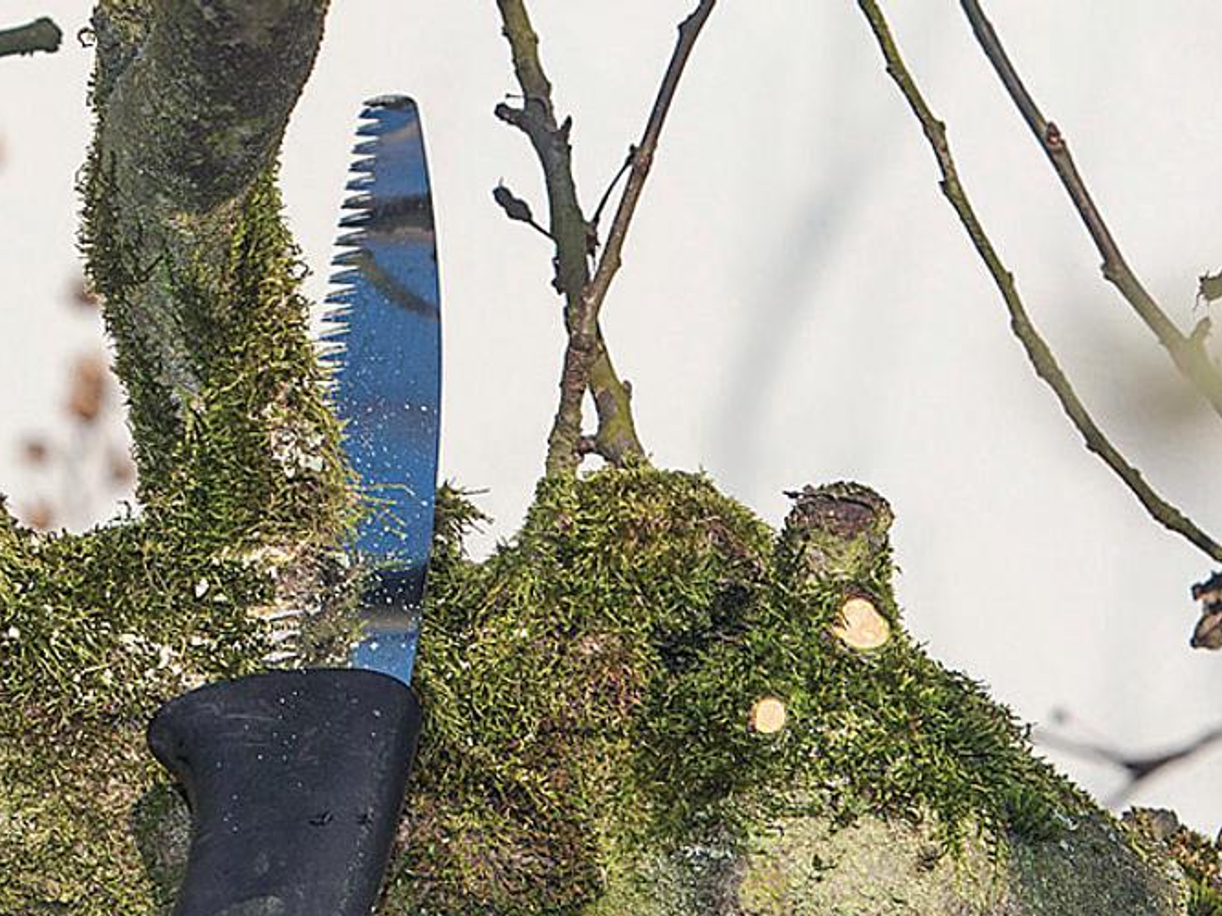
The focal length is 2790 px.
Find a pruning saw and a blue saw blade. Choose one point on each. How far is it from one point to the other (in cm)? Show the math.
Pruning saw: at (295, 748), depth ≈ 60.1 cm
Blue saw blade: at (391, 374), depth ≈ 64.8 cm
Gap in the image plane ≈ 8.9 cm
Depth gap = 64.8 − 60.1 = 4.7 cm
Distance = √(gap in the image plane² + depth gap²) = √(8.9² + 4.7²) = 10.1 cm
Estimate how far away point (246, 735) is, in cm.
60.7
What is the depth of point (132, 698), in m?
0.625
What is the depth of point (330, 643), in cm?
62.1
